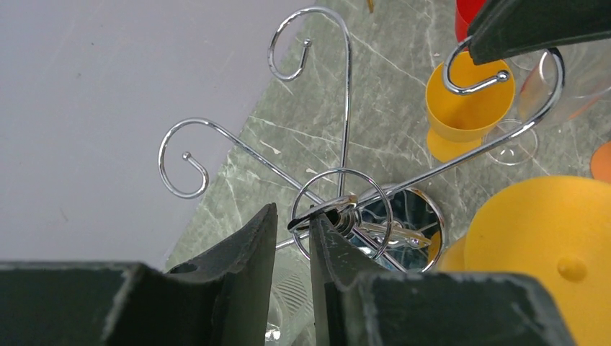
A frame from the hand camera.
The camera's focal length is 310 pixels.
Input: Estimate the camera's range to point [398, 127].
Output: Approximately 49 cm
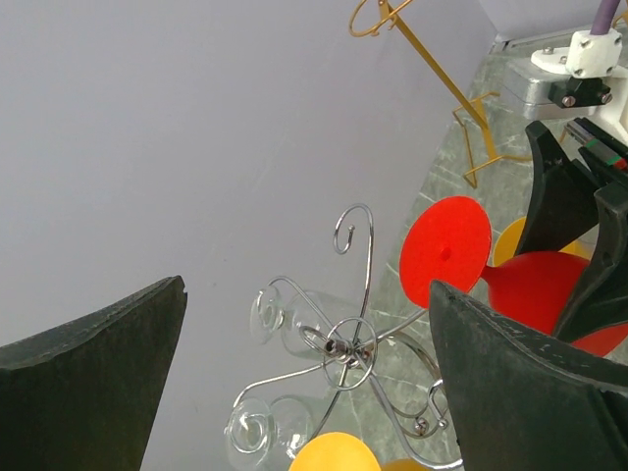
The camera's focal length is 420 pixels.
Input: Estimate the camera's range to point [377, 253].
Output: Approximately 78 cm
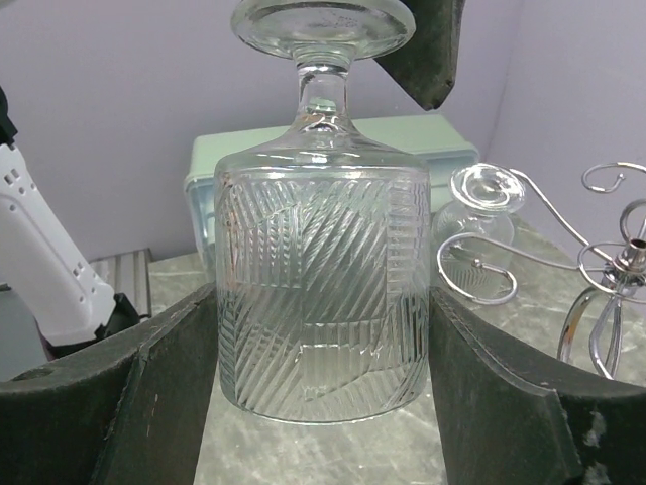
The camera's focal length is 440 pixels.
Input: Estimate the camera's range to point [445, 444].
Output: Approximately 12 cm
